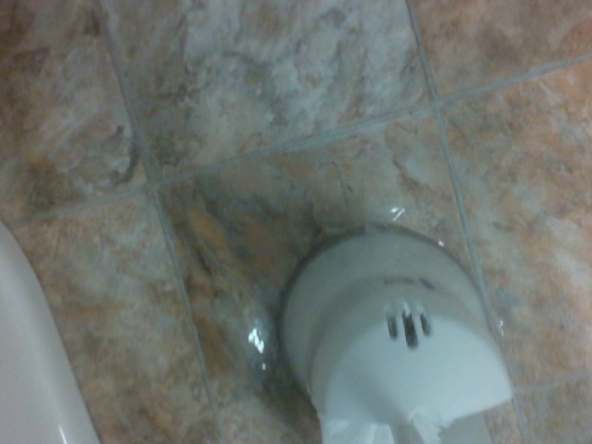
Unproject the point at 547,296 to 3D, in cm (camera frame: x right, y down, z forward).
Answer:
(16.8, 5.0, 49.2)

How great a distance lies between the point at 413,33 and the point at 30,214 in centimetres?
28.1

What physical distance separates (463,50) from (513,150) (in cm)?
7.3

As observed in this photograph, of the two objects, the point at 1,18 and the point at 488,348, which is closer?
the point at 488,348

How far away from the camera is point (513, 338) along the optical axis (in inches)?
19.50

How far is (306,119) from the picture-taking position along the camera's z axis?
490mm

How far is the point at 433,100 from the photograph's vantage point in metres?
0.48

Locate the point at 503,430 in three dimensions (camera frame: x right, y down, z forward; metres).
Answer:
(0.141, 0.141, 0.501)

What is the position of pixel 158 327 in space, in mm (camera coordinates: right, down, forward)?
(-94, 72, 504)

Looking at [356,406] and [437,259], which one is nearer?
[356,406]

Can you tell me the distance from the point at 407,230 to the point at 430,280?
89 mm

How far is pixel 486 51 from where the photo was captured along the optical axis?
481mm

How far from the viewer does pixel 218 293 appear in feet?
1.64

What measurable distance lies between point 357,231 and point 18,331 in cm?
23.2

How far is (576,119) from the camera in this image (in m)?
0.48

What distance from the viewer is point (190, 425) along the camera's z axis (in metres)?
0.51

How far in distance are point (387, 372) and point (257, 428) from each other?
0.692 ft

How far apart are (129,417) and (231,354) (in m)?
0.08

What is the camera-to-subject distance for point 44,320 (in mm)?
497

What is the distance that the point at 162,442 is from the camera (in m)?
0.51
